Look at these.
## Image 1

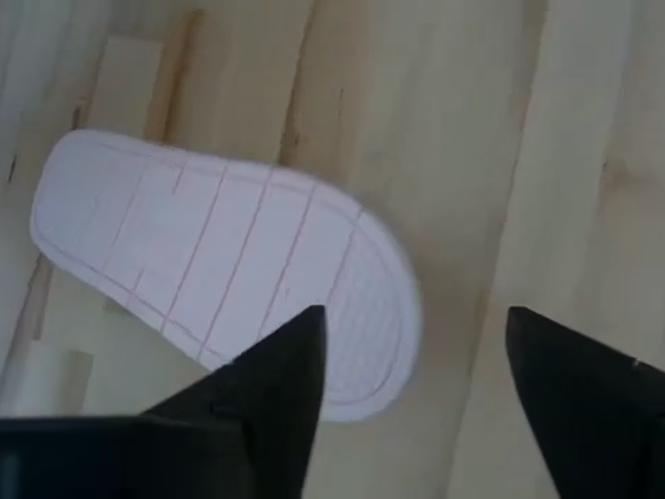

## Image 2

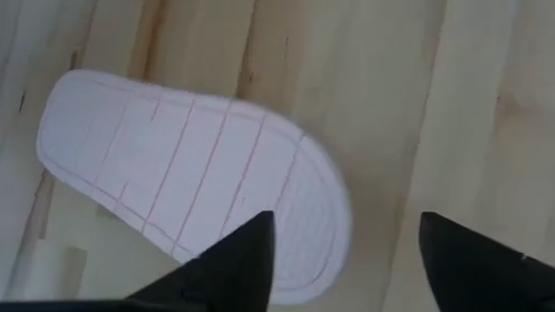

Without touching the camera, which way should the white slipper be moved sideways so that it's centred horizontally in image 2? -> right
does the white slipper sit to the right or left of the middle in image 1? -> left
